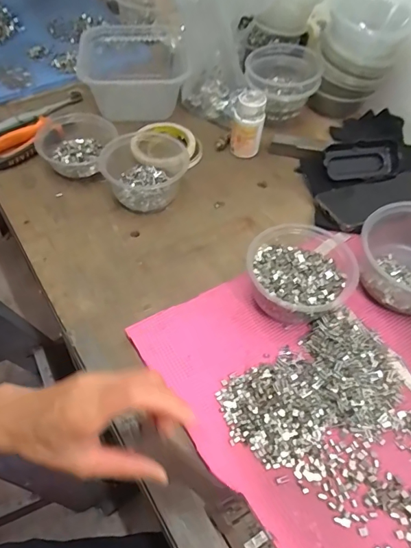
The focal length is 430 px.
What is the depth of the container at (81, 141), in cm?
63.1
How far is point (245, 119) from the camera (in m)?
0.61
